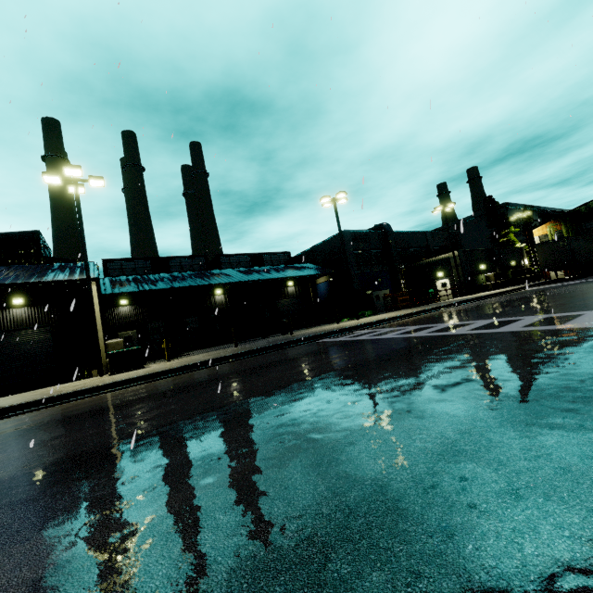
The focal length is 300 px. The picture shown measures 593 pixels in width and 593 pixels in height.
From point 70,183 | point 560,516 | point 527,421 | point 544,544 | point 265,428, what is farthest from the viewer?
point 70,183

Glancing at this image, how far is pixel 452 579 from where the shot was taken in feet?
4.46

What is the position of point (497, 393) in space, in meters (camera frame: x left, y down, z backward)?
(-2.37, 1.14, -3.50)

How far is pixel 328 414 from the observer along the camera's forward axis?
3850 mm

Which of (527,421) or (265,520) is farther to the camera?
(527,421)

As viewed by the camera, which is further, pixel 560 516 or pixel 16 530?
pixel 16 530

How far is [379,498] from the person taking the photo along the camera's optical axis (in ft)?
6.59

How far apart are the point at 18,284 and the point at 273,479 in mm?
19188

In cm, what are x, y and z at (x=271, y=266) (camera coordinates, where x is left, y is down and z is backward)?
(307, -377, -3712)

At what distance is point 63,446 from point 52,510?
250 centimetres

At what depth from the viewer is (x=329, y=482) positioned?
2316 mm

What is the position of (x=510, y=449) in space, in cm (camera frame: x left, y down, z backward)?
(-166, 119, -230)

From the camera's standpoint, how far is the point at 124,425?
17.1 ft

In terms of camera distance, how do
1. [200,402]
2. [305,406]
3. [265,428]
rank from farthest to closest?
[200,402]
[305,406]
[265,428]

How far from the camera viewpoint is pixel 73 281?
16.5 meters

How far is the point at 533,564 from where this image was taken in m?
1.36

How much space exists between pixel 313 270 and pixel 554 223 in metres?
34.6

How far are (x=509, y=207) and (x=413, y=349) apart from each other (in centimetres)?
6830

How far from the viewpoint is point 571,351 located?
465 centimetres

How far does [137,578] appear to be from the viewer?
67.3 inches

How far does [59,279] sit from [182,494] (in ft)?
60.9

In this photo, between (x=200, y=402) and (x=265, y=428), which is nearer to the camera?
(x=265, y=428)

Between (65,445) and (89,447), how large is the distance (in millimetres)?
754
